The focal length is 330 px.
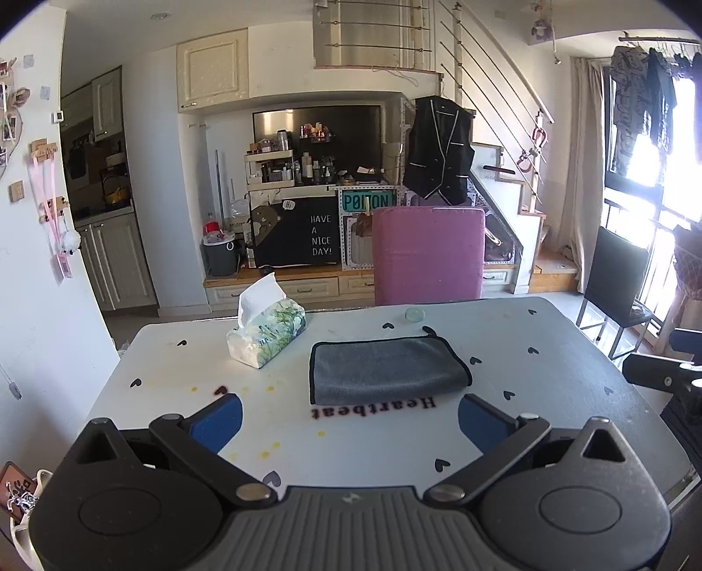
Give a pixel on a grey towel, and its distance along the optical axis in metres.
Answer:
(386, 370), 0.627 metres

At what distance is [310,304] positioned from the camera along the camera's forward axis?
233.8cm

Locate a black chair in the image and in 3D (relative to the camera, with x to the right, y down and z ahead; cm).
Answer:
(614, 281), at (146.9, -21.5, 136.7)

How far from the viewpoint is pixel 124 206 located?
1.839 m

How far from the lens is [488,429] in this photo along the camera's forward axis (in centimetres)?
11.1

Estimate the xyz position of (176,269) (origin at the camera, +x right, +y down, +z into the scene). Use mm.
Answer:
(-1251, -368, 2110)

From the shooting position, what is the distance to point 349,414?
544mm

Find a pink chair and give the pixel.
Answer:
[428, 255]

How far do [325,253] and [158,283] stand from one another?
128.4cm

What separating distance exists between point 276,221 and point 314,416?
1.836m

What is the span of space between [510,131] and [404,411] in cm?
218.1

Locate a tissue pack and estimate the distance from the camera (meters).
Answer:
(267, 333), 0.649 meters

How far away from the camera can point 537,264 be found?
96.93 inches

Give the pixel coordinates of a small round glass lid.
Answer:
[414, 313]

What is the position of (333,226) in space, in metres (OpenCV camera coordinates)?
(-0.111, -0.628, 2.151)

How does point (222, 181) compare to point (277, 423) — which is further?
point (222, 181)

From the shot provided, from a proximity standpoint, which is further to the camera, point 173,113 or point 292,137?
point 292,137

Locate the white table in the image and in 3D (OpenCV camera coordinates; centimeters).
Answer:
(549, 350), at (46.7, 7.2, 66.4)

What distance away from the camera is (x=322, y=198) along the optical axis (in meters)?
2.045

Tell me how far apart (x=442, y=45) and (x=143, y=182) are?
2164mm

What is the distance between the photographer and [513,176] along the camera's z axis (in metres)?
1.971

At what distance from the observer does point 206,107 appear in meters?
1.594

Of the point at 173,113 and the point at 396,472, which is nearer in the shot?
the point at 396,472
